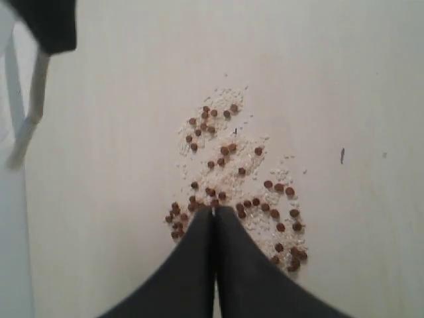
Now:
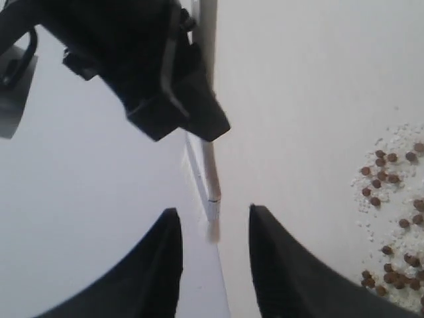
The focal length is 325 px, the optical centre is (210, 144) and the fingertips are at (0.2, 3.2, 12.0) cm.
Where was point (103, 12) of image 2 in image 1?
out of view
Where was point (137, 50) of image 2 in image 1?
out of view
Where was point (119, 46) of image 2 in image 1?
out of view
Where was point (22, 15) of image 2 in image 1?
out of view
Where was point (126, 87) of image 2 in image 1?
out of view
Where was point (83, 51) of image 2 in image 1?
out of view
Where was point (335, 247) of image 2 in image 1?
[154, 184]
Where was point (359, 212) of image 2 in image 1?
[179, 155]
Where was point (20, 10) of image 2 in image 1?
out of view
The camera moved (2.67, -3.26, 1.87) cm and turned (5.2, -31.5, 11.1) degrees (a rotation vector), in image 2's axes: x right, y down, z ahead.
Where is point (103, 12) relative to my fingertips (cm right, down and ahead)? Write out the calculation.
In image 1: out of view, so can't triangulate
Estimated depth ≈ 14.0 cm
Right of the camera = (x - centre x) × depth / focal length = (103 - 210) × 14.0 / 325 = -4.6 cm
Down from the camera = (y - centre y) × depth / focal length = (12 - 144) × 14.0 / 325 = -5.7 cm
From the fingertips = (right, down, depth) - fingertips = (-4.6, -5.7, 14.0) - (0.2, 3.2, 12.0) = (-4.8, -8.9, 2.0) cm
If I closed now, would that point be between the fingertips? no
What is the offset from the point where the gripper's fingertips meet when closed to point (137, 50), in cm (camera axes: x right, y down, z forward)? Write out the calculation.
In image 1: out of view, so can't triangulate
Estimated depth ≈ 15.0 cm
Right of the camera = (x - centre x) × depth / focal length = (137 - 210) × 15.0 / 325 = -3.4 cm
Down from the camera = (y - centre y) × depth / focal length = (50 - 144) × 15.0 / 325 = -4.3 cm
From the fingertips = (right, down, depth) - fingertips = (-3.4, -4.3, 15.0) - (0.2, 3.2, 12.0) = (-3.6, -7.5, 3.0) cm
If I closed now, would that point be between the fingertips? no
